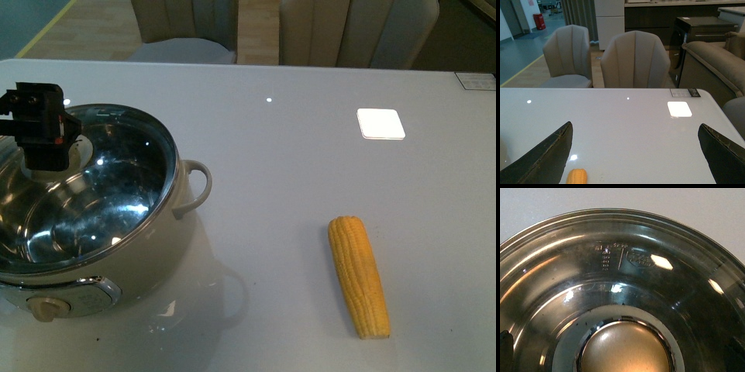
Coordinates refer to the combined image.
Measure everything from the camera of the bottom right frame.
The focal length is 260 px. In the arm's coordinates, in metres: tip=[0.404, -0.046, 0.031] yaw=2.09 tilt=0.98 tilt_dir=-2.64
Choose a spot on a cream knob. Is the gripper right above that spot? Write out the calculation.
Cream knob: at (625, 369)
Where the gripper would land: (614, 347)
Offset right in the picture ≈ 0.005 m
Offset up in the picture ≈ -0.009 m
Picture right, in the arm's axes = (cos(yaw), sin(yaw)) = (cos(2.09), sin(2.09)) = (-0.496, 0.868)
Picture up, in the arm's axes = (-sin(yaw), cos(yaw)) = (-0.868, -0.496)
Move = offset right * picture right + offset up * picture up = 0.005 * (-0.496, 0.868) + (-0.009) * (-0.868, -0.496) = (0.005, 0.009) m
New position = tip + move = (0.404, -0.046) + (0.005, 0.009) = (0.409, -0.037) m
Length of the move = sqrt(0.005^2 + 0.009^2) = 0.010 m
Lined up (within 0.02 m)? 0.010 < 0.02, so yes
